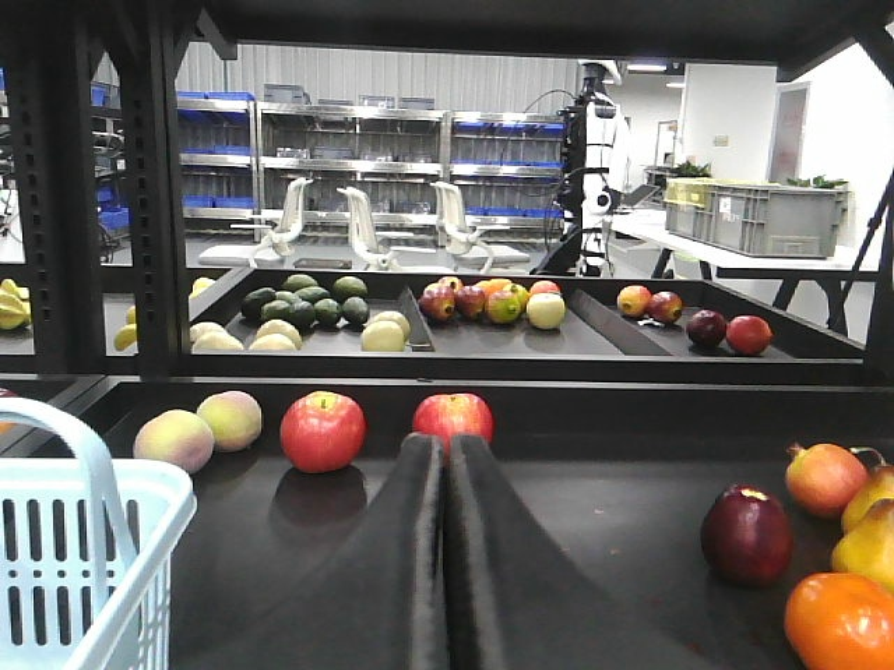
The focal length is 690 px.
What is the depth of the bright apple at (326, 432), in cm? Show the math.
Physical span ≈ 9.4 cm
Edges: (281, 432), (365, 432)
Span in pixels = 365 - 281 = 84 px
Depth = focal length * physical span / span in pixels = 690 * 9.4 / 84 = 77.2 cm
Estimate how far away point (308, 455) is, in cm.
77.2
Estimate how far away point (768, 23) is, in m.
1.151
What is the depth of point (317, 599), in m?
0.069
